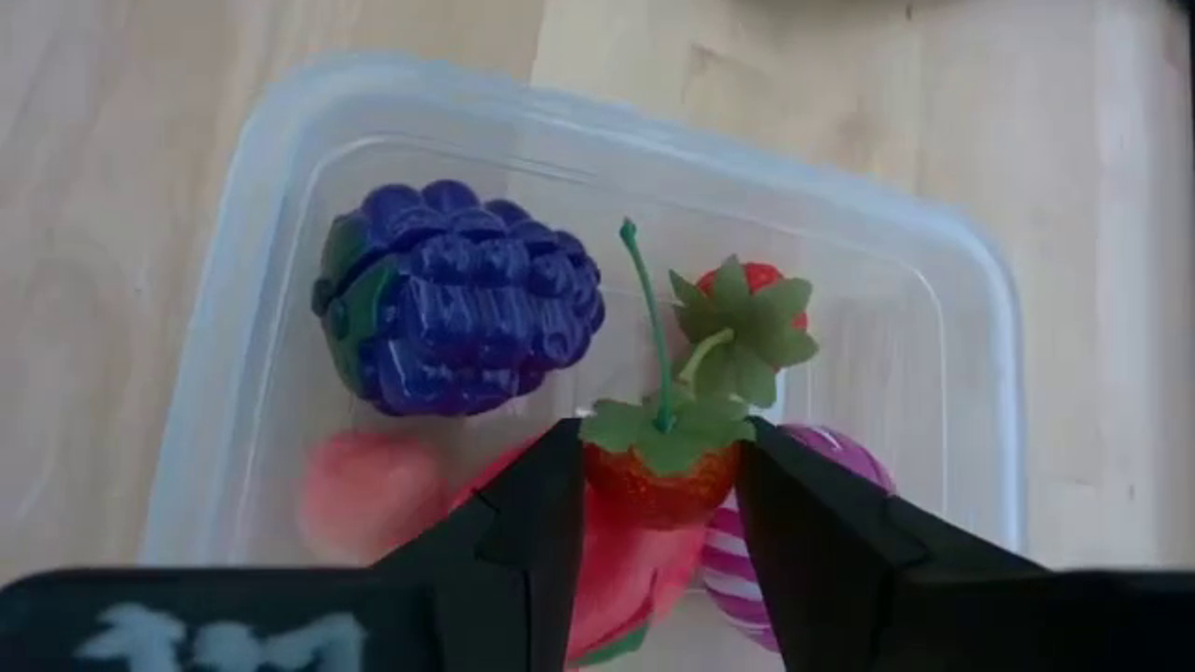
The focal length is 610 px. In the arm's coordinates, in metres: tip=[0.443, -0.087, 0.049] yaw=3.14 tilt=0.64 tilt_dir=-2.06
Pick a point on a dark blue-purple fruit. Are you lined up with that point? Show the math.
Dark blue-purple fruit: at (458, 295)
Going straight down, the gripper lands at: (657, 442)
Gap right in the image: about -0.036 m
Gap up in the image: about 0.026 m
Image right, in the arm's axes = (cos(yaw), sin(yaw)) = (cos(3.14), sin(3.14)) = (-1.000, 0.002)
Image up, in the arm's axes = (-sin(yaw), cos(yaw)) = (-0.002, -1.000)
Move = gap right * image right + gap up * image up = -0.036 * (-1.000, 0.002) + 0.026 * (-0.002, -1.000) = (0.036, -0.026) m
Target = tip + move = (0.443, -0.087) + (0.036, -0.026) = (0.479, -0.113) m
Distance to move = sqrt(0.036^2 + (-0.026)^2) = 0.044 m
Lined up (within 0.02 m)? 0.044 >= 0.02, so no
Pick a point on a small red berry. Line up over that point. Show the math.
Small red berry: at (650, 482)
Going straight down, the gripper lands at: (657, 442)
Gap right in the image: about -0.008 m
Gap up in the image: about -0.007 m
Image right, in the arm's axes = (cos(yaw), sin(yaw)) = (cos(3.14), sin(3.14)) = (-1.000, 0.002)
Image up, in the arm's axes = (-sin(yaw), cos(yaw)) = (-0.002, -1.000)
Move = gap right * image right + gap up * image up = -0.008 * (-1.000, 0.002) + (-0.007) * (-0.002, -1.000) = (0.008, 0.007) m
Target = tip + move = (0.443, -0.087) + (0.008, 0.007) = (0.451, -0.080) m
Distance to move = sqrt(0.008^2 + 0.007^2) = 0.011 m
Lined up before the move (within 0.02 m)? 0.011 < 0.02, so yes
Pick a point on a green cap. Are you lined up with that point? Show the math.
Green cap: at (749, 310)
Going straight down, the gripper lands at: (657, 442)
Gap right in the image: about 0.035 m
Gap up in the image: about 0.033 m
Image right, in the arm's axes = (cos(yaw), sin(yaw)) = (cos(3.14), sin(3.14)) = (-1.000, 0.002)
Image up, in the arm's axes = (-sin(yaw), cos(yaw)) = (-0.002, -1.000)
Move = gap right * image right + gap up * image up = 0.035 * (-1.000, 0.002) + 0.033 * (-0.002, -1.000) = (-0.035, -0.033) m
Target = tip + move = (0.443, -0.087) + (-0.035, -0.033) = (0.408, -0.120) m
Distance to move = sqrt((-0.035)^2 + (-0.033)^2) = 0.048 m
Lined up (within 0.02 m)? 0.048 >= 0.02, so no
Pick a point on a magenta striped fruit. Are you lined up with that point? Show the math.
Magenta striped fruit: at (734, 572)
Going straight down, the gripper lands at: (657, 442)
Gap right in the image: about 0.029 m
Gap up in the image: about -0.028 m
Image right, in the arm's axes = (cos(yaw), sin(yaw)) = (cos(3.14), sin(3.14)) = (-1.000, 0.002)
Image up, in the arm's axes = (-sin(yaw), cos(yaw)) = (-0.002, -1.000)
Move = gap right * image right + gap up * image up = 0.029 * (-1.000, 0.002) + (-0.028) * (-0.002, -1.000) = (-0.029, 0.028) m
Target = tip + move = (0.443, -0.087) + (-0.029, 0.028) = (0.414, -0.059) m
Distance to move = sqrt((-0.029)^2 + 0.028^2) = 0.040 m
Lined up (within 0.02 m)? 0.040 >= 0.02, so no
